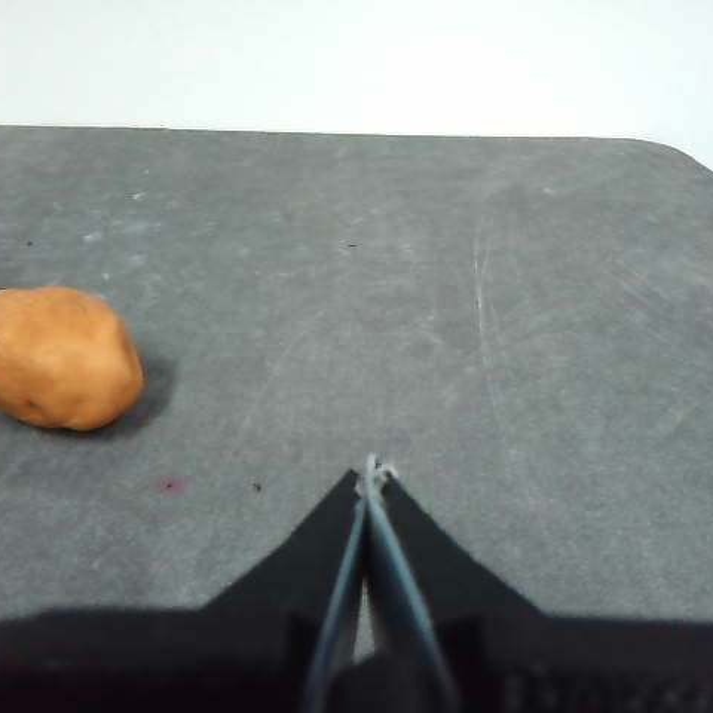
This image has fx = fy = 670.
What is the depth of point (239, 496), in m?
0.284
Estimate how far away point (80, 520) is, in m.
0.270
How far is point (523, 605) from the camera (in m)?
0.082
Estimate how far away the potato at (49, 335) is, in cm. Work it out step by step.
Physical span ≈ 6.4 cm
Endpoints: (49, 285), (49, 427)
Apparent span = 427 - 285 = 142 px
Depth = focal length * physical span / apparent span = 670 * 6.4 / 142 = 30.2 cm
